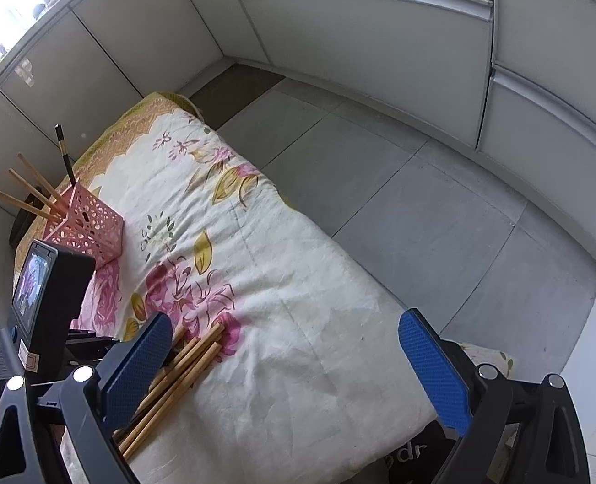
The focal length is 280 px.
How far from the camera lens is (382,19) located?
15.33 inches

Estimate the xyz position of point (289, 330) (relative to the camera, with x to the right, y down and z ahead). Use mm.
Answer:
(-7, 70, 214)

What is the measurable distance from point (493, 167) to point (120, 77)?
1.271m

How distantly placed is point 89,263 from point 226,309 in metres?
0.133

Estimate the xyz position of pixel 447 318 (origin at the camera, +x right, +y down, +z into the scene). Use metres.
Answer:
(0.279, 0.143, 0.459)

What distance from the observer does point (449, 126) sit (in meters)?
0.498

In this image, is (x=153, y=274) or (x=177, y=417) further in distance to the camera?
(x=153, y=274)

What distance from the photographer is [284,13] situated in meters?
0.560

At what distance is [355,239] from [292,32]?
22.97 inches

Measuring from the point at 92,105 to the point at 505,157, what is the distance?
1.330m

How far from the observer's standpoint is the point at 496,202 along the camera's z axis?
0.509 meters

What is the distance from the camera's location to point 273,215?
0.271m

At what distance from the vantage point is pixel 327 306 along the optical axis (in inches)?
8.39

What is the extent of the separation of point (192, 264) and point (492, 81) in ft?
1.692

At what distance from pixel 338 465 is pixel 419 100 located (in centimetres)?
62.5

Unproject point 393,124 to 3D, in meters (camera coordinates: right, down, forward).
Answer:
(0.261, -0.314, 0.685)

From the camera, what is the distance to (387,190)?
1.994 ft

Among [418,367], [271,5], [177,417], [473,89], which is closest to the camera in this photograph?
[418,367]

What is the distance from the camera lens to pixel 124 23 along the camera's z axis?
26.32 inches

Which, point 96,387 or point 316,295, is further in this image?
point 316,295

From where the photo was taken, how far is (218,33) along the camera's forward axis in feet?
2.945

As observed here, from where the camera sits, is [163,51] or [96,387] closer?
[96,387]

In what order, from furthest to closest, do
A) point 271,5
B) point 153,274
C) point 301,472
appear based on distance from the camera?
1. point 271,5
2. point 153,274
3. point 301,472
